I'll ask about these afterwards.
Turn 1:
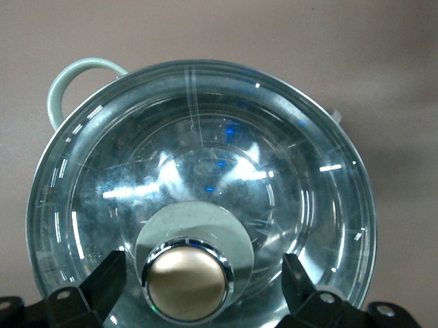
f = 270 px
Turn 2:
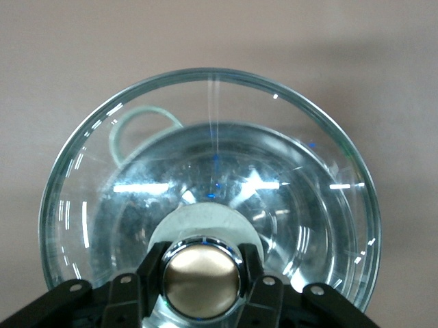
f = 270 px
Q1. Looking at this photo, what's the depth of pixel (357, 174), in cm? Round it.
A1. 19 centimeters

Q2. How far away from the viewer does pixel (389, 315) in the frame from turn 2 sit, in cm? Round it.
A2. 37 centimeters

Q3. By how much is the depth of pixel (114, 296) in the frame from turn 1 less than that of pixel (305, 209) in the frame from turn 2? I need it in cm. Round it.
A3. 6 centimeters

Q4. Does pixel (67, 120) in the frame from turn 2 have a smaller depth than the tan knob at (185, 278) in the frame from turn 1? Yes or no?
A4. no

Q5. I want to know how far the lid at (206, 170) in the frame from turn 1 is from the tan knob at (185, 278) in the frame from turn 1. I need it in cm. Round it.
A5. 9 centimeters

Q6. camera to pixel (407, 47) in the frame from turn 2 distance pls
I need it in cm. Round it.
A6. 36 centimeters

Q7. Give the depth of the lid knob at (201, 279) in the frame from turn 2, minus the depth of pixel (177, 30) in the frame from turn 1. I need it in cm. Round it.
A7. -17 centimeters

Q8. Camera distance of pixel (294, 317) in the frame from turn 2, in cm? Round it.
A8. 10 centimeters

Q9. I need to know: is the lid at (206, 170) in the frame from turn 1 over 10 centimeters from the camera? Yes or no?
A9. yes

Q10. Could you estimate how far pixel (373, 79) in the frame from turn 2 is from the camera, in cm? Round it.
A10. 36 centimeters

